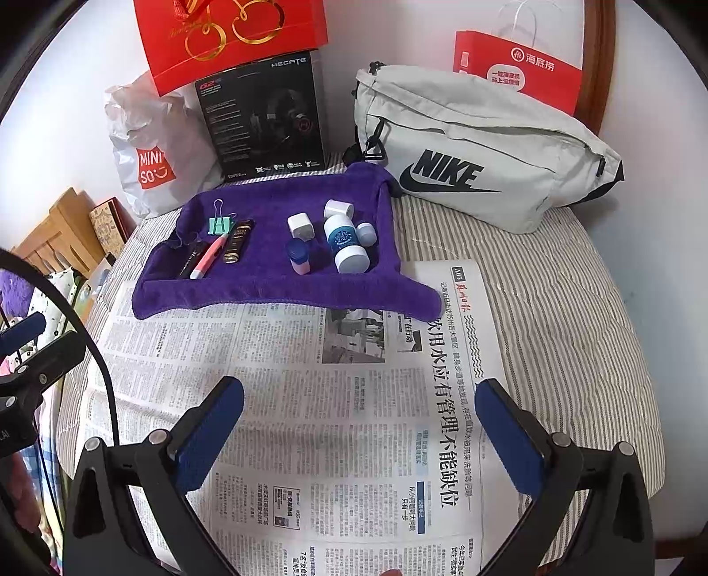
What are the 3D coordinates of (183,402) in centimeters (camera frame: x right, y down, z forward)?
(-18.5, 10.6, 22.8)

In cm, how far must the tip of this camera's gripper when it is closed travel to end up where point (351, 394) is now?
11.4

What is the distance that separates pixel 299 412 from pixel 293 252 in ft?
0.544

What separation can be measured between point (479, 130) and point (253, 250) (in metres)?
0.345

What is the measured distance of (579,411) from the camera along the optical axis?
0.197 m

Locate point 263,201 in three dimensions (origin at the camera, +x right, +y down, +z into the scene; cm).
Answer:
(-15.7, -16.2, 40.2)

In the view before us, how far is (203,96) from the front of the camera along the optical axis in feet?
1.019

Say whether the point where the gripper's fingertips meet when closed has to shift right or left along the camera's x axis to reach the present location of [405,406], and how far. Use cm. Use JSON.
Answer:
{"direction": "right", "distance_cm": 3.8}

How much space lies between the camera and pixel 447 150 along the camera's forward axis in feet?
0.990

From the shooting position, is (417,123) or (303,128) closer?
(417,123)

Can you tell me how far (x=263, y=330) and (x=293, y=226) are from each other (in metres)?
0.136

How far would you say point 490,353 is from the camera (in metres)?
0.242

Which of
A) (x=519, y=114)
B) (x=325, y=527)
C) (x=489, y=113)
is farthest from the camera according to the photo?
(x=489, y=113)

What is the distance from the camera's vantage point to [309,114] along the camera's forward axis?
0.371 m

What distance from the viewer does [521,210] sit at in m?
0.307

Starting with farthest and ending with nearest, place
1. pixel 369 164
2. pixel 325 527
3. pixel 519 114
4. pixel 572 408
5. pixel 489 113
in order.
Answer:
pixel 369 164, pixel 489 113, pixel 519 114, pixel 572 408, pixel 325 527

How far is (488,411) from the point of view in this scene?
93mm

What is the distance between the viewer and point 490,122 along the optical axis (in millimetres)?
272

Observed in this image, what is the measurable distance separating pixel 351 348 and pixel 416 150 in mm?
268

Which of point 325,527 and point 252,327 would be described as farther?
point 252,327

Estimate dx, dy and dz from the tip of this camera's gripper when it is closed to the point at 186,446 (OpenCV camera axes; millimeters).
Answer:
(-53, 6, -69)

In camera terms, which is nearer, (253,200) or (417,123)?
(417,123)

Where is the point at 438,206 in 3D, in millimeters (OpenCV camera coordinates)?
(120, -145, 385)

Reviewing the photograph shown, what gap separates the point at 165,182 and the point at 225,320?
326mm

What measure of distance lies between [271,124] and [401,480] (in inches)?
20.75

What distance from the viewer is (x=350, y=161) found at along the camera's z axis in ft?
1.529

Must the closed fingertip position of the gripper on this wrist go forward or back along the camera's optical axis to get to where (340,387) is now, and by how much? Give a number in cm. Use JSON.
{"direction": "forward", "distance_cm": 11.0}
